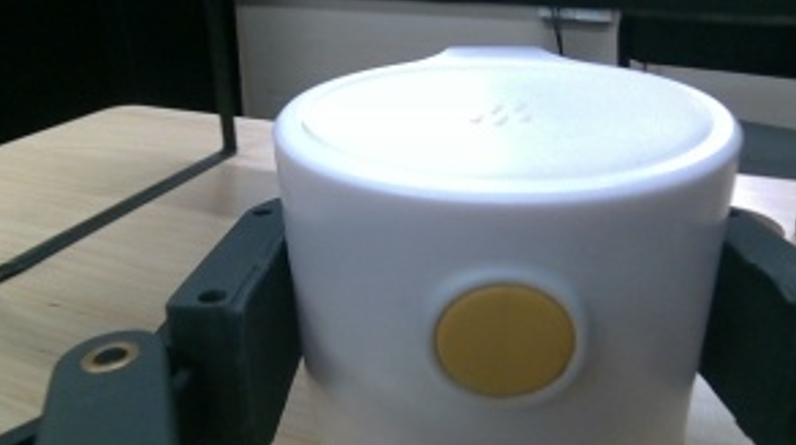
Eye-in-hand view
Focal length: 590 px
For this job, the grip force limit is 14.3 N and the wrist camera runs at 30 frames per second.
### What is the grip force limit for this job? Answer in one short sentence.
The grip force limit is 14.3 N.

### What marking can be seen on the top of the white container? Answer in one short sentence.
There is a small cluster of raised marks near the middle of the top.

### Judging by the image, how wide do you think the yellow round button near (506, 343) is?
15 millimeters

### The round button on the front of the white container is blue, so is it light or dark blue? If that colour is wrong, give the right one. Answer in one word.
Yellow

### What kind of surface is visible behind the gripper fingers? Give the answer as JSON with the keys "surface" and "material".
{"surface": "tabletop", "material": "light wood or wood-look"}

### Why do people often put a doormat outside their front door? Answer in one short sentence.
It lets people wipe dirt off their shoes before they come inside.

